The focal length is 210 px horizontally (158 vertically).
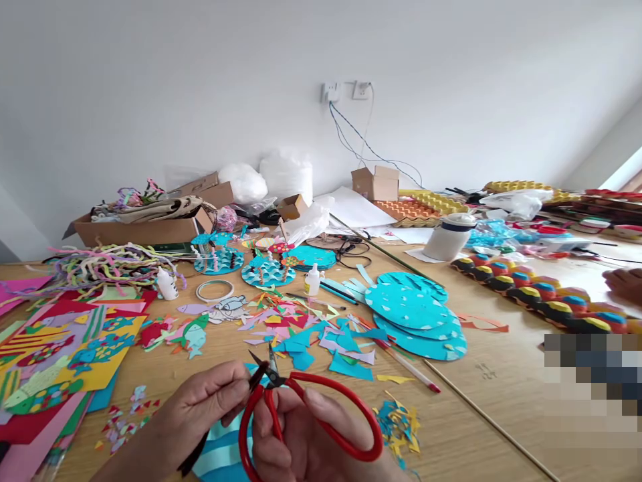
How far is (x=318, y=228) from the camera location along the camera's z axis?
0.768m

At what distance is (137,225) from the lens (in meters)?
0.472

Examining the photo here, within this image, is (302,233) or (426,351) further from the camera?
(302,233)

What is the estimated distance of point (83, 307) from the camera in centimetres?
33.4

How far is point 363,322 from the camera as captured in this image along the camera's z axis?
0.451 m

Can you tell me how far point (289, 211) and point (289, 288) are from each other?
473 mm

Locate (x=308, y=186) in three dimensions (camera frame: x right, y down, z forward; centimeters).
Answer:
(-6.5, -35.3, 103.3)

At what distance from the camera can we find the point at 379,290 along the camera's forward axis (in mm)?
544

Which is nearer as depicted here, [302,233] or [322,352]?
[322,352]

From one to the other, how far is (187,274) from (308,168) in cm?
80.7

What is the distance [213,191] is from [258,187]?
207 mm

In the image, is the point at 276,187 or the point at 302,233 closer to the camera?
the point at 302,233

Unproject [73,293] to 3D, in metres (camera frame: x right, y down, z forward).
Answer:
(-0.565, 0.164, 0.356)

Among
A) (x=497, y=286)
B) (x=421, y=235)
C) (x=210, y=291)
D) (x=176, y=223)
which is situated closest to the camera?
(x=210, y=291)

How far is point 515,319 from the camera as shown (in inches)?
21.41

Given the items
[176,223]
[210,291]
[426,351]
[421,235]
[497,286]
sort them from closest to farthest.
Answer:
1. [426,351]
2. [210,291]
3. [176,223]
4. [497,286]
5. [421,235]

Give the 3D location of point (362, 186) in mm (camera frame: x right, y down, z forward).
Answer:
(203, -378, 1186)

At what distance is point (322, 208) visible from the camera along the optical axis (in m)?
0.742

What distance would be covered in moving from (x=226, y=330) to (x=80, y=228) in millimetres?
533

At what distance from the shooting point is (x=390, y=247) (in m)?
0.806

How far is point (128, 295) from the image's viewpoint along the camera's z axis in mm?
399

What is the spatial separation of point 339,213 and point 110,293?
1014 millimetres

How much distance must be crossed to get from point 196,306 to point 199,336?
0.096 meters
